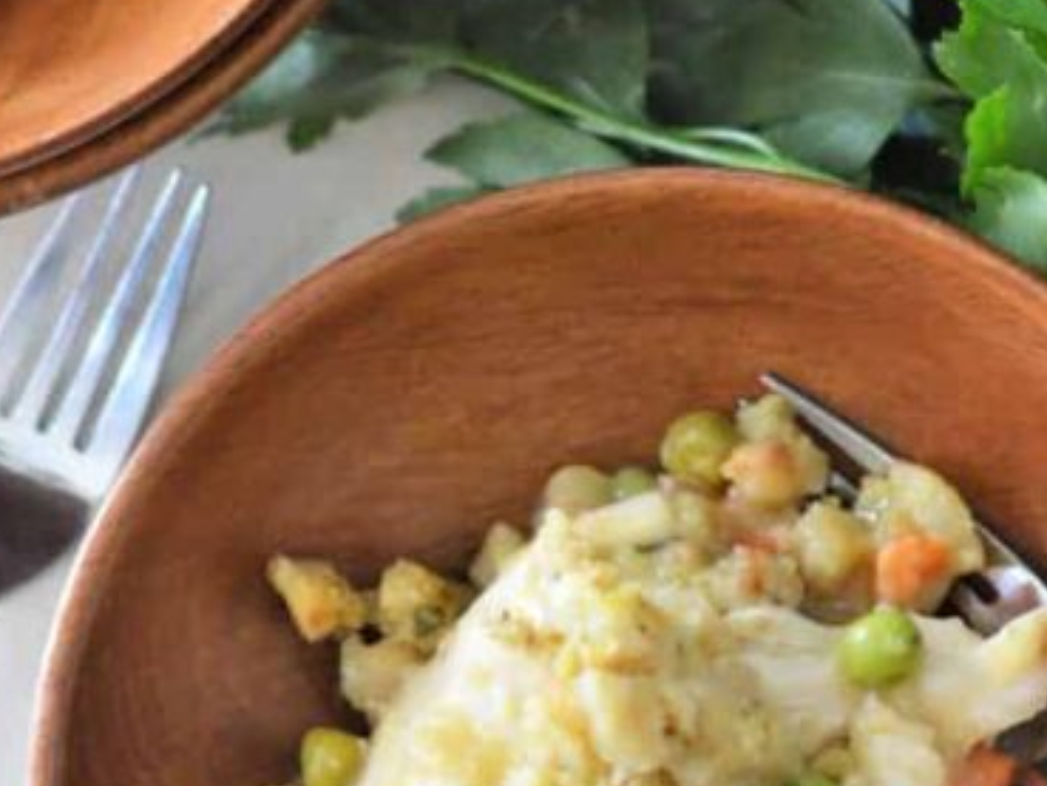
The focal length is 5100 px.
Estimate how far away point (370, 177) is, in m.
0.709
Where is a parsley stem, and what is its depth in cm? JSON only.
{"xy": [639, 131], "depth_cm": 68.0}
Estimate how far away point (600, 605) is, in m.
0.621
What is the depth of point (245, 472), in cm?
66.2
